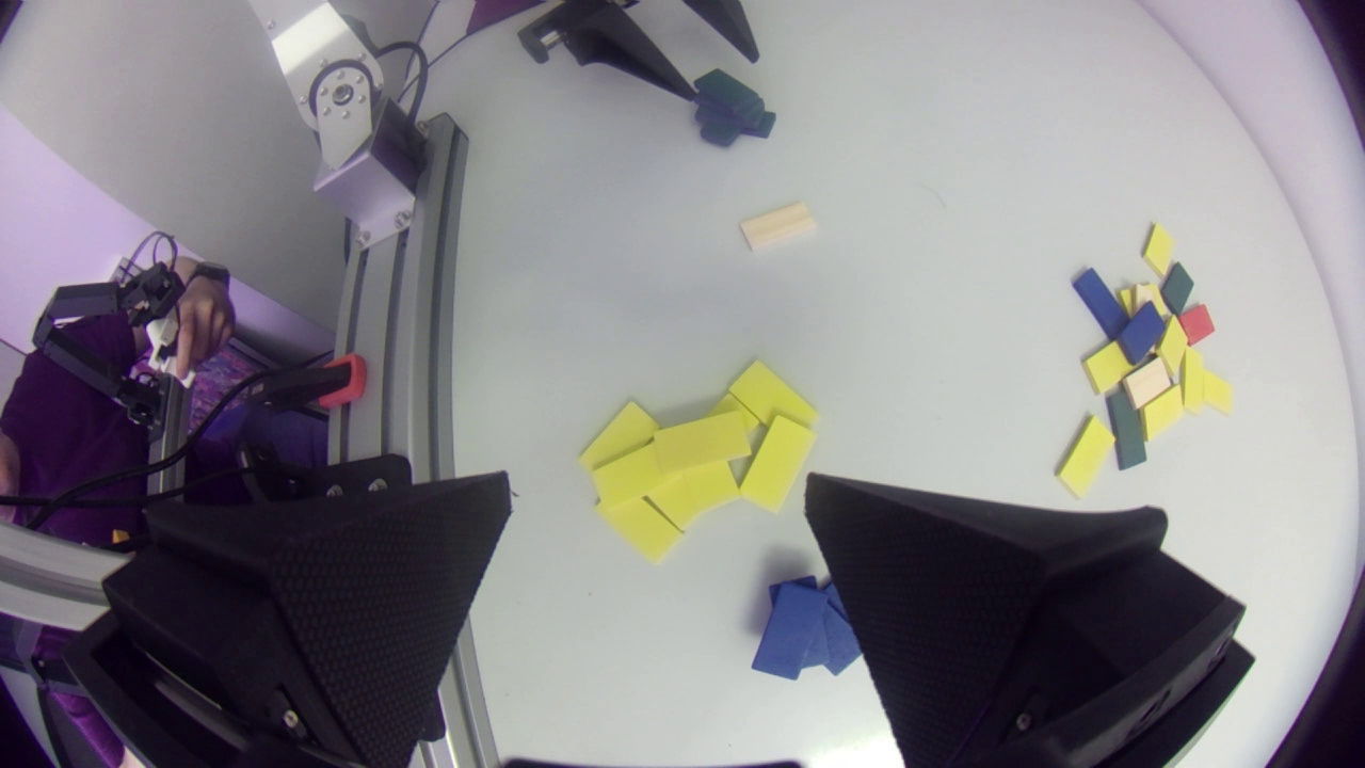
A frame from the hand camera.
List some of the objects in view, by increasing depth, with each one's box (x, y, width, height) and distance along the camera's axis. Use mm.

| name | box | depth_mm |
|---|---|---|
| blue block | [752, 583, 76, 98] | 181 |
| yellow block | [740, 415, 75, 98] | 217 |
| yellow block | [654, 412, 97, 63] | 220 |
| yellow block | [597, 498, 84, 66] | 227 |
| yellow block | [592, 443, 75, 66] | 230 |
| yellow block | [728, 362, 90, 67] | 235 |
| yellow block | [578, 401, 81, 70] | 244 |
| light wooden block | [740, 203, 76, 48] | 264 |

